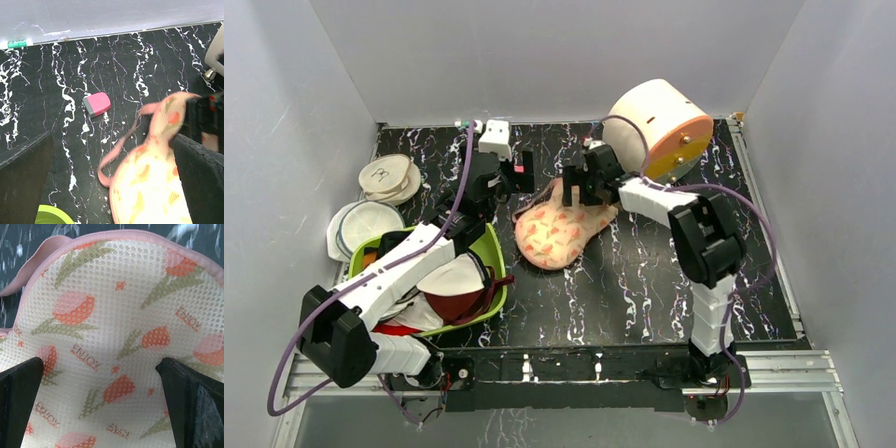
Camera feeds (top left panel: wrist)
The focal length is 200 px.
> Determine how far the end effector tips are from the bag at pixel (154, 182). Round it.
Roughly 22 centimetres
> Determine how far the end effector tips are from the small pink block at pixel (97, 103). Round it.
Roughly 28 centimetres
